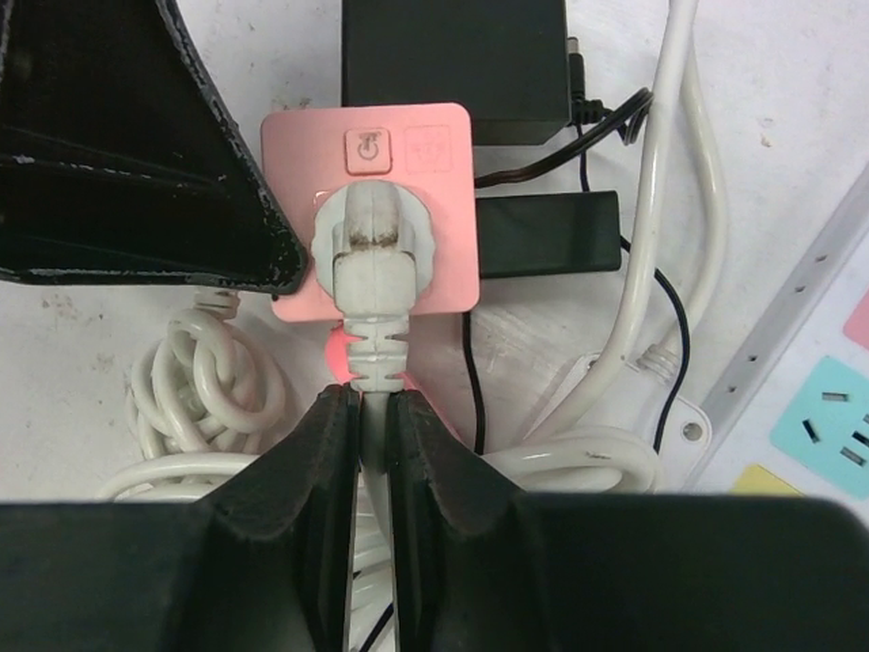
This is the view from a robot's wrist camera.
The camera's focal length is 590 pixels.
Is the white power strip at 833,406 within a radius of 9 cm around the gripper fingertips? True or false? False.
